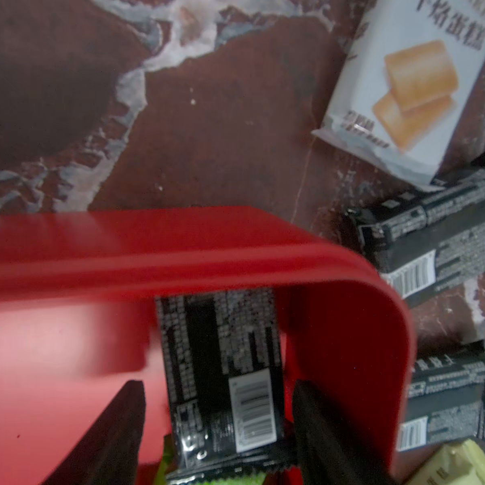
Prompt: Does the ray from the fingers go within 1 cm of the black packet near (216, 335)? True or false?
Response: false

